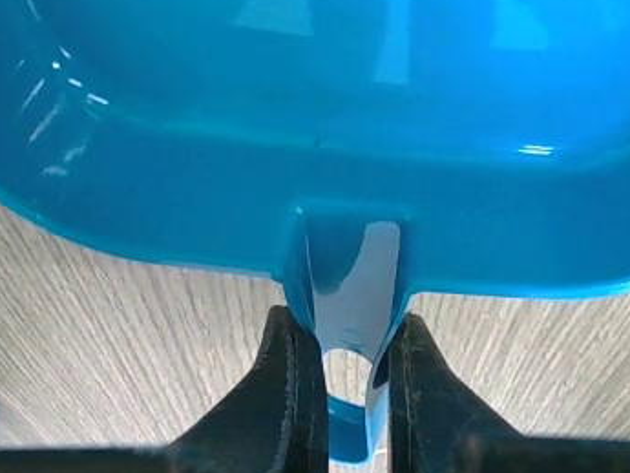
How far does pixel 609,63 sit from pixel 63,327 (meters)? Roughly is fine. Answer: Straight line: 0.15 m.
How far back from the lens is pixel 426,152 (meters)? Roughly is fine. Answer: 0.12 m.
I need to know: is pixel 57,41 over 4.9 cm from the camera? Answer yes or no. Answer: yes
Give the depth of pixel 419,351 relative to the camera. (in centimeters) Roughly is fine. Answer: Pixel 419,351 sits about 12 cm away.
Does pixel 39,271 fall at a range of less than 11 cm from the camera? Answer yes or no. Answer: no
